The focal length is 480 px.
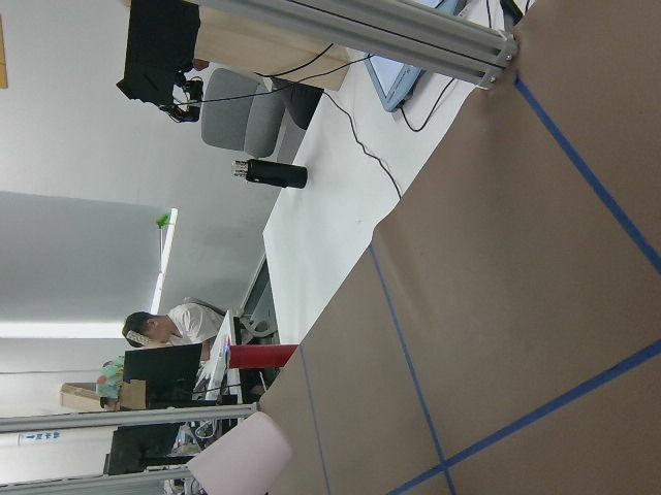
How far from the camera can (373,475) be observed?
0.827 meters

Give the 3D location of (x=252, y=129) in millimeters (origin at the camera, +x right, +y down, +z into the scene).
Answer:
(-436, -642, 2625)

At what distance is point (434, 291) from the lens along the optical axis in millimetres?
710

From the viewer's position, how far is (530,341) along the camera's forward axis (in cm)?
54.5

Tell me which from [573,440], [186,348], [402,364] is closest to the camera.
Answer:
[573,440]

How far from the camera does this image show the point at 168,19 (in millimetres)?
1085

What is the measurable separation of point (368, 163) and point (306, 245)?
0.405m

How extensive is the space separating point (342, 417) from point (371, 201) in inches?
18.86

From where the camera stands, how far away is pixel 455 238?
67.5 cm

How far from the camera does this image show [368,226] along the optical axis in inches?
44.08

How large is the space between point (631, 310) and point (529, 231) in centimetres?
14.7

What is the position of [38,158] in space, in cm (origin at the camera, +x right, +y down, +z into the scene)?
(-171.7, -51.4, 279.1)

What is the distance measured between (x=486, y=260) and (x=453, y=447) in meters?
0.260

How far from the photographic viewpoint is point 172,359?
2090 millimetres

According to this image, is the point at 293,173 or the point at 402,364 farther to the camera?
the point at 293,173

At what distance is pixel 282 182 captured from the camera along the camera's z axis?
1466mm

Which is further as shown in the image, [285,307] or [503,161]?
[285,307]

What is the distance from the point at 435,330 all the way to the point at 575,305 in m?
0.237

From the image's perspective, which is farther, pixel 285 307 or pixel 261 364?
pixel 285 307

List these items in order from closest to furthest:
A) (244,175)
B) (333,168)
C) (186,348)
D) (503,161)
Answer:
1. (503,161)
2. (333,168)
3. (244,175)
4. (186,348)

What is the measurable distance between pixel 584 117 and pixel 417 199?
0.297 meters

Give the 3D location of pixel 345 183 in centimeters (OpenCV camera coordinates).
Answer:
(3.6, -16.4, 124.6)

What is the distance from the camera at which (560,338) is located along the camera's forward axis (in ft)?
1.675
